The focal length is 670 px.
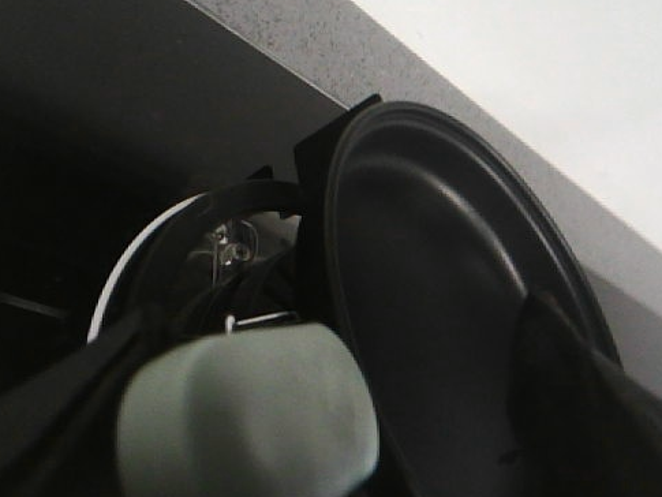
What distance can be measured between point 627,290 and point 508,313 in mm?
359

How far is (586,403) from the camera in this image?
0.092 meters

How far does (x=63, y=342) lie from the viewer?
0.203 m

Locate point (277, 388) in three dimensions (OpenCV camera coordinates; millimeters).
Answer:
(-7, 20, 96)

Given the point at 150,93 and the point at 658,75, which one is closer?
the point at 150,93

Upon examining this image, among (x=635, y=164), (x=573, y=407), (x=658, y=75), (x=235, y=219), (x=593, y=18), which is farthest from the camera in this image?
(x=635, y=164)

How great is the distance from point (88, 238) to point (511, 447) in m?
0.158

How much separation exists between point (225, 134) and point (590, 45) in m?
0.284

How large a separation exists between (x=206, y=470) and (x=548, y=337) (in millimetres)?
54

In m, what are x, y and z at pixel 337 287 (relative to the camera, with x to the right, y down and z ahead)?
(0.002, 0.009, 0.155)

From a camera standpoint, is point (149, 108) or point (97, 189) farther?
point (149, 108)

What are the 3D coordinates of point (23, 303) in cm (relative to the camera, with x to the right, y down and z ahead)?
(-8.8, 1.6, 19.9)

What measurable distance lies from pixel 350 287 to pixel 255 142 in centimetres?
11.6

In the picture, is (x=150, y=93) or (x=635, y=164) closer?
(x=150, y=93)

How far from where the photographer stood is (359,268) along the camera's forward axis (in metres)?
0.214

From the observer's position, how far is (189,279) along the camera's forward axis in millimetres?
228

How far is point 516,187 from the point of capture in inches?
10.49

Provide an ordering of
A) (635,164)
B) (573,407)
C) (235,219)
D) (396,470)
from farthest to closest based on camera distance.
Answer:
1. (635,164)
2. (235,219)
3. (396,470)
4. (573,407)

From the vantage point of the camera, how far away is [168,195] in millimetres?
253

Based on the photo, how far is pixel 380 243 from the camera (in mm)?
227

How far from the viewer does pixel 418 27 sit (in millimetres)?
431

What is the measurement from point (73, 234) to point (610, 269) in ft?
1.544

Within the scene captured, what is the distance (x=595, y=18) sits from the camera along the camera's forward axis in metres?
0.422
